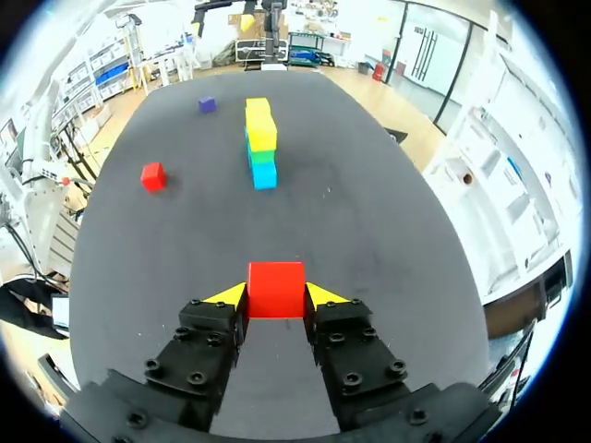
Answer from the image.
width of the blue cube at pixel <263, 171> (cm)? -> 3.1 centimetres
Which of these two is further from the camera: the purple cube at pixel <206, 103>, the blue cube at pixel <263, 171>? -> the purple cube
